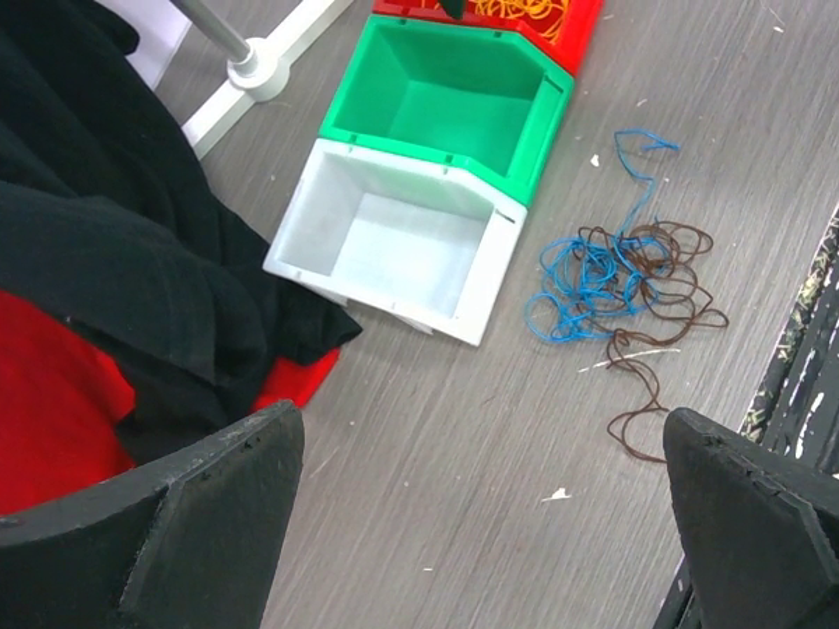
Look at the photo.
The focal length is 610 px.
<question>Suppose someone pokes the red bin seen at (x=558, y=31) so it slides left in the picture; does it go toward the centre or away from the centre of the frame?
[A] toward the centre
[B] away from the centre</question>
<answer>[A] toward the centre</answer>
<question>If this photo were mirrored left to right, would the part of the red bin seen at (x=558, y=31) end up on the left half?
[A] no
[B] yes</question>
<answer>[B] yes</answer>
